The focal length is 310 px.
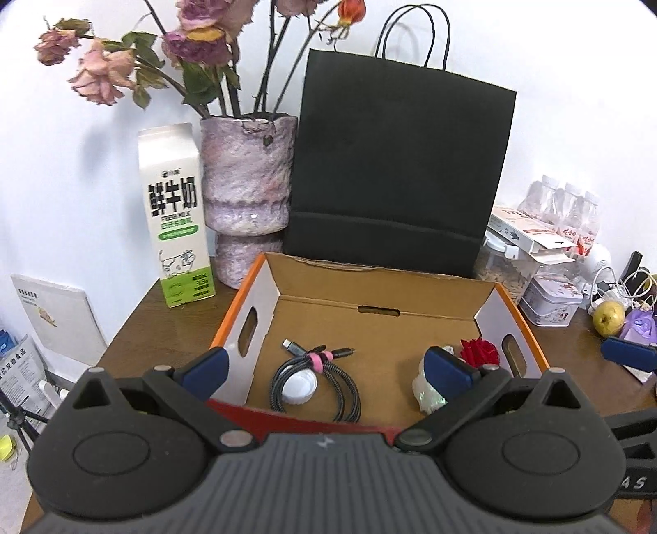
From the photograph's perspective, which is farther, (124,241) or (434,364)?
(124,241)

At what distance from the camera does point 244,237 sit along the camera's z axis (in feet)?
1.282

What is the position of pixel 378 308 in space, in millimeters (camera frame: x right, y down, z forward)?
(72, 48, 426)

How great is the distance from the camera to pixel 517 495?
3.6 centimetres

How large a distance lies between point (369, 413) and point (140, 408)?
247 mm

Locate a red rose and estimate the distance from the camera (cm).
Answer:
(479, 350), 31.4 cm

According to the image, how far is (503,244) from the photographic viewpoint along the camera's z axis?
37.0 centimetres

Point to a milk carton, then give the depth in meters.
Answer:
(174, 222), 0.331 meters

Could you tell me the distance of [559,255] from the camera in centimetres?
34.5

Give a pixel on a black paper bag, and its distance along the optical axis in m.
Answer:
[393,171], 0.341 m

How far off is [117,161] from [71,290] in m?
0.412

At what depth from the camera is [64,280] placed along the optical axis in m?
0.594

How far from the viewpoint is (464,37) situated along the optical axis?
32.2cm

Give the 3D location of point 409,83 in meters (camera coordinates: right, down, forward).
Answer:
(0.093, -0.214, 0.288)

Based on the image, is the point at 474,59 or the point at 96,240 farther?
the point at 96,240

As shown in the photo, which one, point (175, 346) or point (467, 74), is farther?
point (467, 74)

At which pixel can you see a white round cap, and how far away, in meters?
(298, 385), 0.284 meters

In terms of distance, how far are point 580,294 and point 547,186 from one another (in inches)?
7.75

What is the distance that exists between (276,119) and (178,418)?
13.02 inches

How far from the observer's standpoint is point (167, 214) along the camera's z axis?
1.053 ft

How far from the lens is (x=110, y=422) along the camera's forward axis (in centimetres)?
5.3
